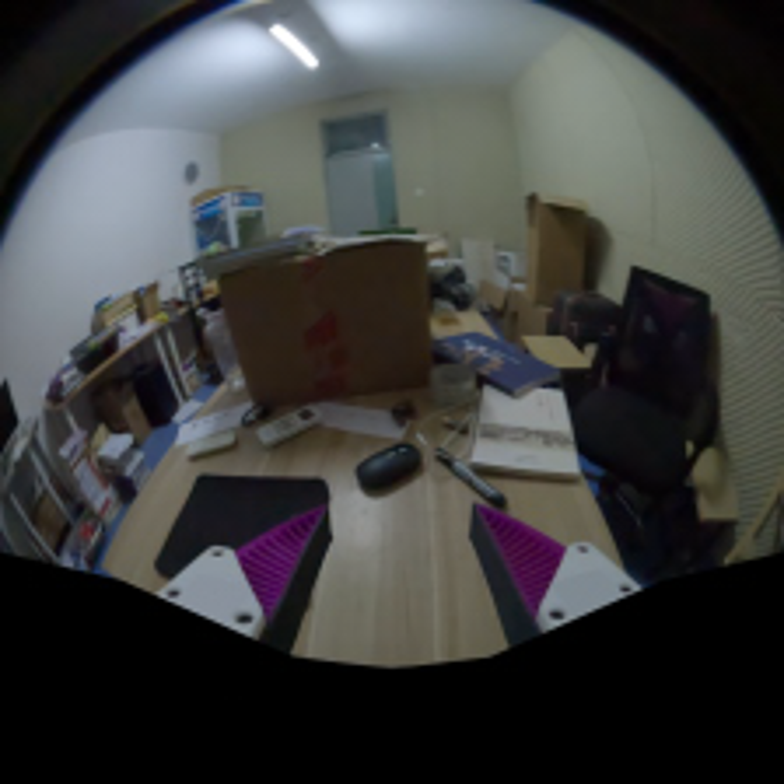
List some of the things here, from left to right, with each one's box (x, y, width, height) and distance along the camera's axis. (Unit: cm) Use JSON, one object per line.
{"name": "brown cardboard box", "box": [133, 284, 28, 38], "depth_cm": 189.0}
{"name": "black mouse pad", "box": [154, 476, 175, 102], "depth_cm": 38.8}
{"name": "clear plastic bottle", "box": [203, 312, 42, 80], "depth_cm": 65.7}
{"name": "brown cardboard box", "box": [220, 242, 210, 164], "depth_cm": 57.2}
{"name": "white remote control", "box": [256, 406, 66, 42], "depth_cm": 59.3}
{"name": "black computer mouse", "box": [357, 444, 63, 46], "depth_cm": 43.7}
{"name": "dark blue book", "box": [434, 332, 126, 67], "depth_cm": 66.6}
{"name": "black marker pen", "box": [434, 448, 74, 60], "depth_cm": 45.4}
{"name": "white book", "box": [469, 385, 112, 95], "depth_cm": 47.0}
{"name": "brown cardboard box", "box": [480, 280, 28, 32], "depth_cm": 293.4}
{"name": "brown cardboard box", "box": [504, 287, 49, 56], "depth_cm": 224.1}
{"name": "brown cardboard box", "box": [528, 192, 60, 116], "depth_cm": 159.9}

